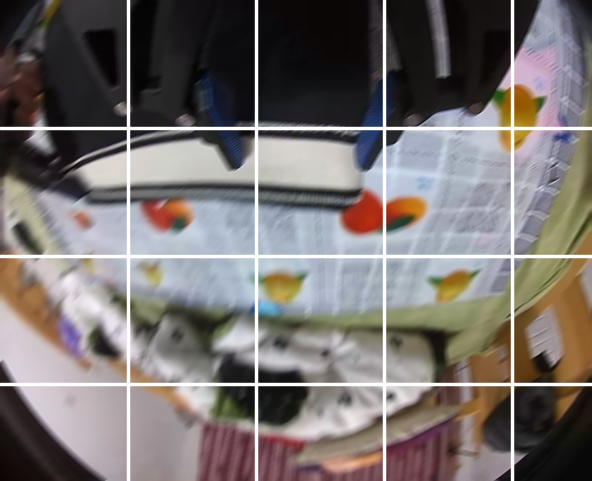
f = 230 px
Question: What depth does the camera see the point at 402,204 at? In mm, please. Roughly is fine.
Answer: 197

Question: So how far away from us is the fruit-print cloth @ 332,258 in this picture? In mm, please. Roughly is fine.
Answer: 259

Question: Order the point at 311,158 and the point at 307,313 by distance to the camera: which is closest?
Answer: point at 311,158

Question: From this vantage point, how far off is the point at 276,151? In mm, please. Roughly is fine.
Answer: 128

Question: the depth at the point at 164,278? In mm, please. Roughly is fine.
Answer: 343

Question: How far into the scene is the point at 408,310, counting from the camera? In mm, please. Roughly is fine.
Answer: 338

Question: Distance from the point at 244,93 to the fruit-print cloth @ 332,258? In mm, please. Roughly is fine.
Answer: 199

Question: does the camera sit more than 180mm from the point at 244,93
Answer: no

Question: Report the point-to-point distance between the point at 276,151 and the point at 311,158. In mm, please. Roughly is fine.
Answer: 20

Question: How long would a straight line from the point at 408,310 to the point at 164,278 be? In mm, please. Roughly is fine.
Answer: 427

